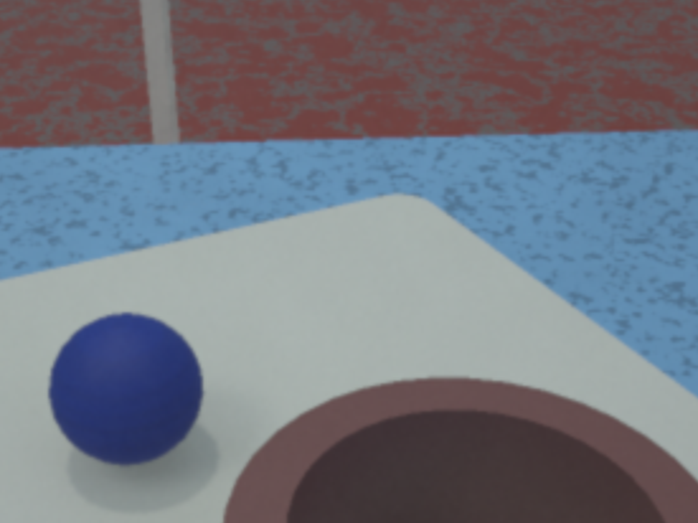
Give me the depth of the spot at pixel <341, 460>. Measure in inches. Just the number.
8.4
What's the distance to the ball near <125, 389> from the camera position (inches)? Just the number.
9.8
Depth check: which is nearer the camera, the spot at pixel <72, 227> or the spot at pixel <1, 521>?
spot at pixel <1, 521>
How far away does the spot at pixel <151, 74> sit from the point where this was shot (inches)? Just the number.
73.9
